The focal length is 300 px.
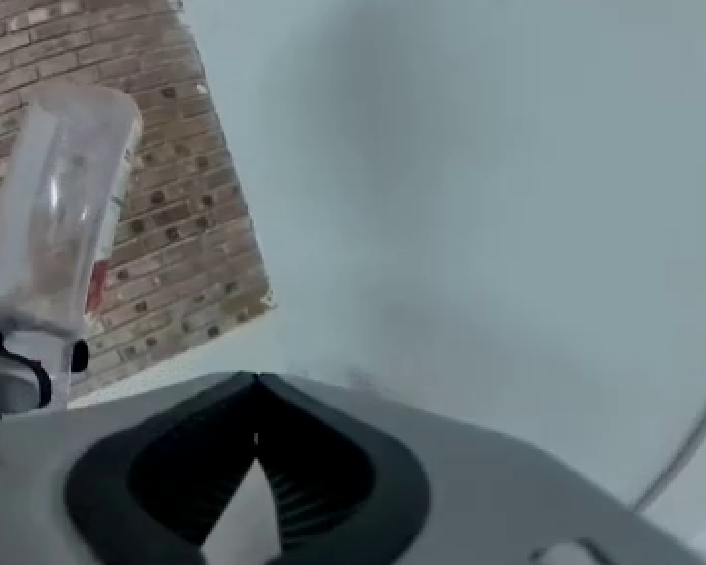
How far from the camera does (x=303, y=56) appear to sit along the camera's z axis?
17.22 inches

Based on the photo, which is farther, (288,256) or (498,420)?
(288,256)

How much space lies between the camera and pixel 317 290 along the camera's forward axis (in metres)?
0.773

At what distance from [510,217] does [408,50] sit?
0.781 ft

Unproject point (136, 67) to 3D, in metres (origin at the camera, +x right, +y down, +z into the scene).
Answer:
(-0.578, -0.602, 0.544)

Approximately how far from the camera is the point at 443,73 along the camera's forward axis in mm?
307

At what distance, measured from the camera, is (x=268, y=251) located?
912 millimetres

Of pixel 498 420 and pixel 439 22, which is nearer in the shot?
pixel 439 22

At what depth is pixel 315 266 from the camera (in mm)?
731

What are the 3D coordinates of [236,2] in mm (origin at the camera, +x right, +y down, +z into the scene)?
(-220, -632, 456)

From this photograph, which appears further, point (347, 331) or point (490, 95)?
point (347, 331)

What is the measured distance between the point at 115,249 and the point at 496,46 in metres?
0.932

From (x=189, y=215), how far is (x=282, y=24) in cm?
59.7

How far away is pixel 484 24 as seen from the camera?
242 millimetres

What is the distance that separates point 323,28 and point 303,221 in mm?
412

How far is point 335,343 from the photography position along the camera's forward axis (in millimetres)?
824

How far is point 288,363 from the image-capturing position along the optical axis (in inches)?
41.66

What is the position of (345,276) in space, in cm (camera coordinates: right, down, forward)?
(-1.6, -1.2, 65.5)

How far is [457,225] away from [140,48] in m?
0.935

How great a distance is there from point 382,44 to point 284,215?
1.586ft

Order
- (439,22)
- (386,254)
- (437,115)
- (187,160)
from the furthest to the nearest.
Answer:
(187,160) > (386,254) > (437,115) > (439,22)

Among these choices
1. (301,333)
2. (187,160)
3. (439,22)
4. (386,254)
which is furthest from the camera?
(301,333)

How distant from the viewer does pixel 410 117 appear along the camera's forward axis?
1.224 ft
